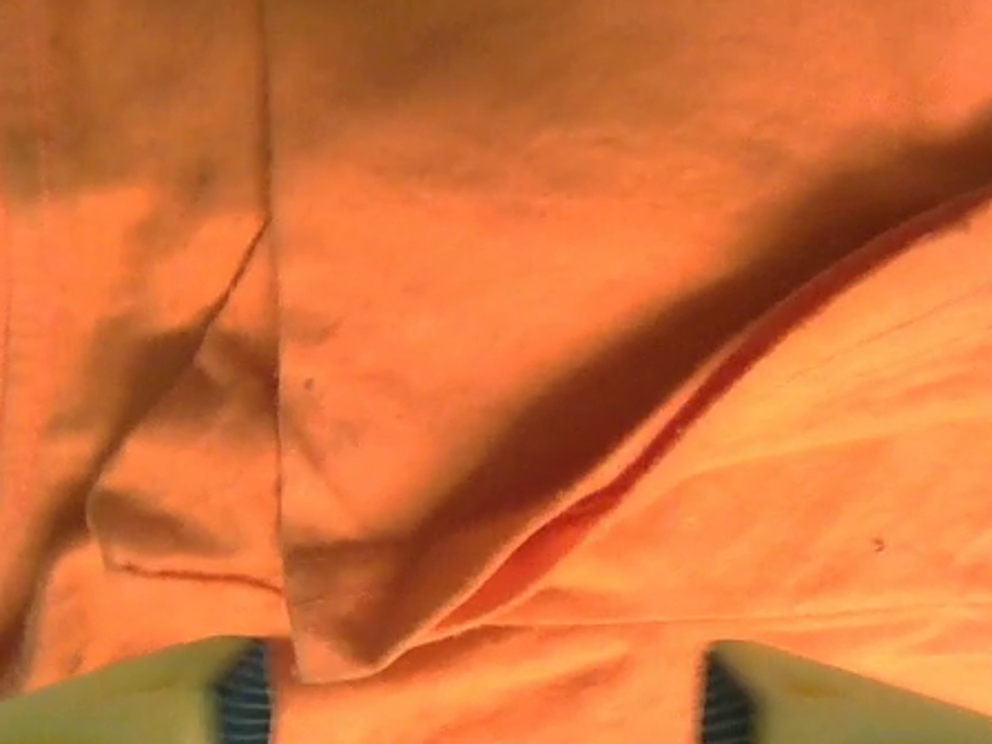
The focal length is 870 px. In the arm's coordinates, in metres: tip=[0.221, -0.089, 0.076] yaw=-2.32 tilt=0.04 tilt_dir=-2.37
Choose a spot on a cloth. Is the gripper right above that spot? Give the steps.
Cloth: pixel (494, 273)
Spot straight below the gripper: (469, 429)
Offset right in the picture ≈ 0.004 m
Offset up in the picture ≈ 0.025 m
Picture right, in the arm's axes = (cos(yaw), sin(yaw)) = (cos(-2.32), sin(-2.32)) = (-0.681, -0.732)
Picture up, in the arm's axes = (-sin(yaw), cos(yaw)) = (0.732, -0.681)
Move = offset right × picture right + offset up × picture up = 0.004 × (-0.681, -0.732) + 0.025 × (0.732, -0.681) = (0.016, -0.020) m
Target = tip + move = (0.221, -0.089) + (0.016, -0.020) = (0.237, -0.109) m
Length of the move = √(0.016² + (-0.020)²) = 0.026 m
Lined up (within 0.02 m)? 0.026 ≥ 0.02, so no
